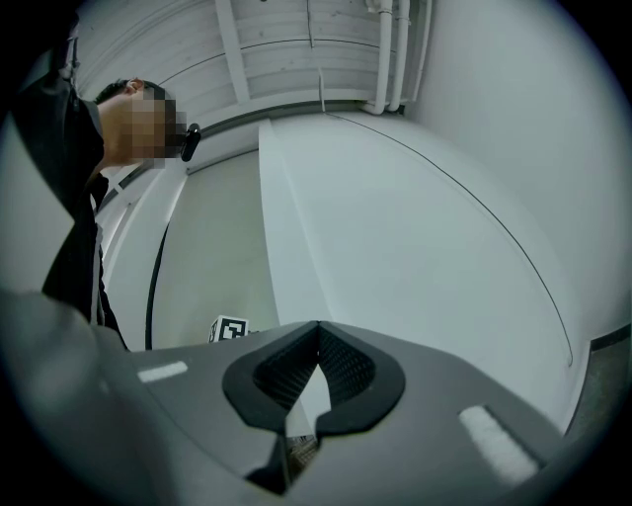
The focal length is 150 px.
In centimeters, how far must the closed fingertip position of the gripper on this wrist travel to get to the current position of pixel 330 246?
23.8

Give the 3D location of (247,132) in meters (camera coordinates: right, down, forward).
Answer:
(-0.594, -0.964, 0.973)

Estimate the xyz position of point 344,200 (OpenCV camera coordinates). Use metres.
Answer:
(0.071, -0.142, 0.412)

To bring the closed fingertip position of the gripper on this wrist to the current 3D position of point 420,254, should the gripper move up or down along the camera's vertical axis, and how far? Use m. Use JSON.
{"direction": "up", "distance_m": 0.042}

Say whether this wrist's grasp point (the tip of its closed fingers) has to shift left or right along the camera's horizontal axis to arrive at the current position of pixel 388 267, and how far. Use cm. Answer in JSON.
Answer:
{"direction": "right", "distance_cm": 15.6}

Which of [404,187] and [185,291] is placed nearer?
[404,187]

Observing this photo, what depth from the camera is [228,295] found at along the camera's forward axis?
0.523 m

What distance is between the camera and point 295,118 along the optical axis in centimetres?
95.5

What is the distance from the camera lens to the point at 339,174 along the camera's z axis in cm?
48.2

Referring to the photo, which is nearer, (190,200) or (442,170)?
(442,170)

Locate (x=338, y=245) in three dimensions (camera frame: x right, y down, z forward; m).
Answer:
(0.043, -0.009, 0.336)

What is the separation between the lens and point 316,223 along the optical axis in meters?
0.371

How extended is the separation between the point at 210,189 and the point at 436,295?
1261 millimetres

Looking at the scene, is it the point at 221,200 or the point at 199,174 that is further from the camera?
the point at 199,174

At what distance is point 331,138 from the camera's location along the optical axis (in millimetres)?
668

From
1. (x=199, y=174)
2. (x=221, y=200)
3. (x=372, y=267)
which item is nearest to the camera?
(x=372, y=267)

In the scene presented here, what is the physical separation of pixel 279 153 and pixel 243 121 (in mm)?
974

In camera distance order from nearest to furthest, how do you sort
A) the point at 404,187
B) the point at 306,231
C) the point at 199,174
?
the point at 306,231 → the point at 404,187 → the point at 199,174

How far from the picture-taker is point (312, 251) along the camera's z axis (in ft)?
1.085

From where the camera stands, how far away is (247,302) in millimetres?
513

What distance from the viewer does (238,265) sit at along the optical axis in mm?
588

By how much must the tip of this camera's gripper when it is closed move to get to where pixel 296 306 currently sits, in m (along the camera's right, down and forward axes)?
(-0.036, 0.055, 0.163)

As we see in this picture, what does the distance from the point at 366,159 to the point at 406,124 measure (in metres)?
0.950

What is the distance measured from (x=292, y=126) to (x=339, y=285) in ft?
3.530

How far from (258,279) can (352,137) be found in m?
0.832

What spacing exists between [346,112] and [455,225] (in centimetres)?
136.3

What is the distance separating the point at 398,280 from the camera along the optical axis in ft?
0.941
